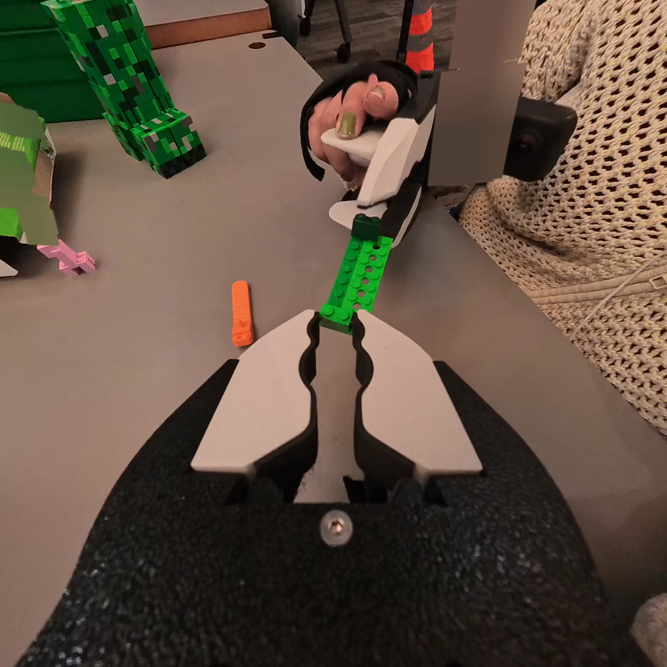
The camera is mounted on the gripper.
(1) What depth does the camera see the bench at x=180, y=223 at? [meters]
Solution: 0.32 m
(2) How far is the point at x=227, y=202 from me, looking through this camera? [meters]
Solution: 0.34 m
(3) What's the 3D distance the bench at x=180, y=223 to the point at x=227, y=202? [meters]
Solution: 0.06 m
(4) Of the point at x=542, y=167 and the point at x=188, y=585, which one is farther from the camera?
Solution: The point at x=542, y=167
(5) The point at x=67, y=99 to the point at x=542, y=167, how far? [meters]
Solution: 0.63 m
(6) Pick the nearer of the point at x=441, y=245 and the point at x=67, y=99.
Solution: The point at x=441, y=245
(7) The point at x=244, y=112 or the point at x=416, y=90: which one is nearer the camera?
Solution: The point at x=416, y=90
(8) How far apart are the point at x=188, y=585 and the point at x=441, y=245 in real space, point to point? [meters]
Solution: 0.32 m
